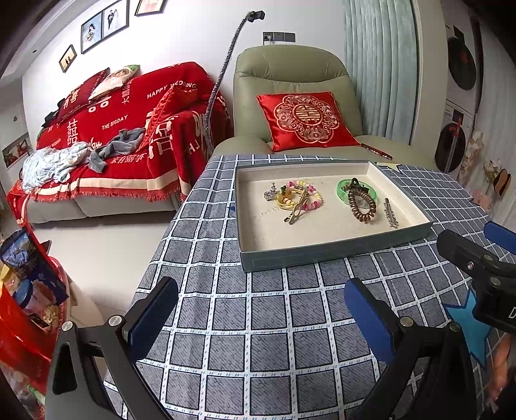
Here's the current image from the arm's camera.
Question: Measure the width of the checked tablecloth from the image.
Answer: Roughly 3.3 cm

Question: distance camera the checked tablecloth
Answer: Roughly 17.5 cm

